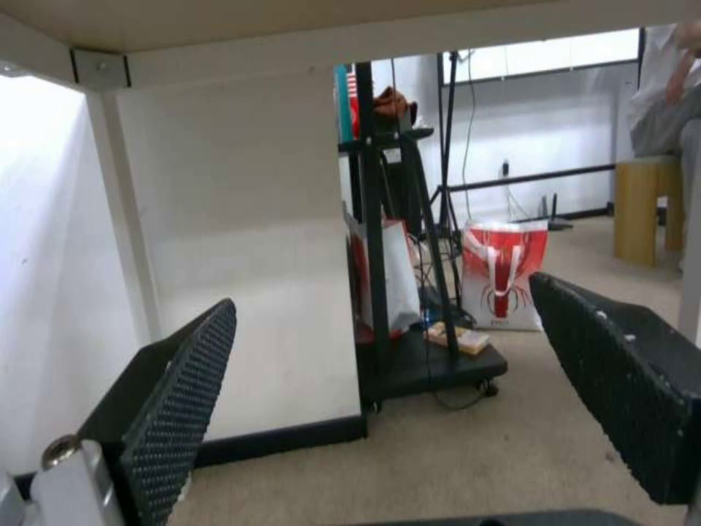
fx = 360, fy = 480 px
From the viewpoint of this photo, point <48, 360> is 0.82 m away.
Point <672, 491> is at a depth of 0.07 m.
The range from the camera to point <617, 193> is 1.93 m.
